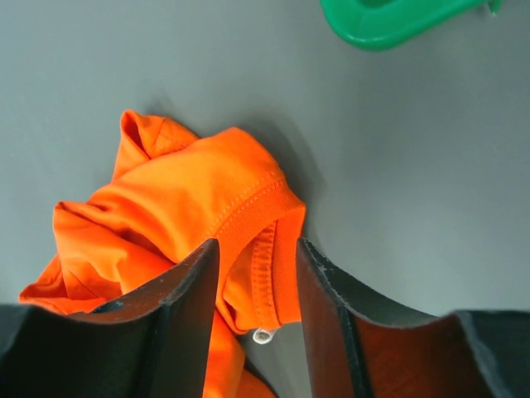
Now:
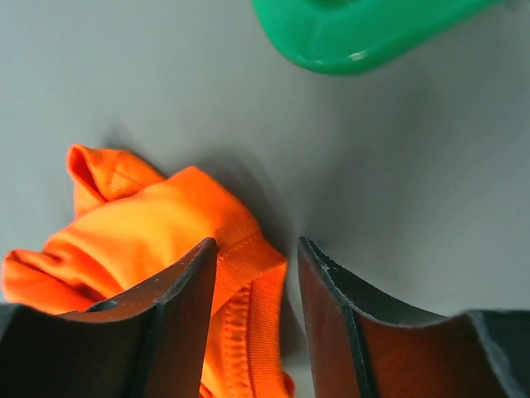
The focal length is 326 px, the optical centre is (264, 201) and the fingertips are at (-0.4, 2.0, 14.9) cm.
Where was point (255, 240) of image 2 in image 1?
[280, 186]
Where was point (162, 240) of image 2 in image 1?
[203, 188]
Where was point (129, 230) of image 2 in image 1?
[172, 181]
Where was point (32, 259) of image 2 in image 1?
[80, 209]
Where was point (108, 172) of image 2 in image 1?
[154, 135]
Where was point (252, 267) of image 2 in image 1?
[277, 208]
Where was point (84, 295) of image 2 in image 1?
[128, 240]
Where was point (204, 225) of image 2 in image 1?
[239, 174]
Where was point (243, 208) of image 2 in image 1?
[272, 160]
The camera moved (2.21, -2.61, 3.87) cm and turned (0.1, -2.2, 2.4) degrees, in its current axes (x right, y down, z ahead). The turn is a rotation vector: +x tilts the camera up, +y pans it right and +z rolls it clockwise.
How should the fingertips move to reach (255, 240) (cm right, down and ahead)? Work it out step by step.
Same point in image 1: (280, 186)
Lens distortion: small
Without the rotation = (280, 186) rotated by (-0.1, 2.2, -2.4) degrees = (292, 186)
Disparity in y = 186 - 240 = -54 px
Pixels from centre = 186 - 201 = -15 px
Depth = (focal length · move down - pixels from centre · move ahead) / disparity = (326 · (-2.61) - (-15) · 3.87) / (-54) = (-850.86 - (-58.05)) / (-54) = -792.81 / (-54) = 14.7 cm
Right of the camera = (x - centre x) · depth / focal length = (255 - 264) · 14.7 / 326 = -0.4 cm
Down from the camera = (y - centre y) · depth / focal length = (240 - 201) · 14.7 / 326 = 1.8 cm
From the fingertips = (right, down, depth) - fingertips = (-0.4, 1.8, 14.7) - (-0.4, 2.0, 14.9) = (0.0, -0.2, -0.2) cm
Between the fingers? yes
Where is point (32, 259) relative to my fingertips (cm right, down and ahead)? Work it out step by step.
Same point in image 1: (80, 209)
Lens distortion: small
Without the rotation = (80, 209) rotated by (-0.1, 2.2, -2.4) degrees = (97, 217)
Disparity in x = 97 - 32 = 65 px
Pixels from centre = 97 - 264 = -167 px
Depth = (focal length · move right - pixels from centre · move ahead) / disparity = (326 · 2.21 - (-167) · 3.87) / 65 = (720.46 - (-646.29)) / 65 = 1366.75 / 65 = 21.0 cm
Right of the camera ≈ -15.2 cm
Down from the camera ≈ 3.8 cm
From the fingertips = (right, down, depth) - fingertips = (-15.2, 3.8, 21.0) - (-0.4, 2.0, 14.9) = (-14.8, 1.8, 6.1) cm
Between the fingers? no
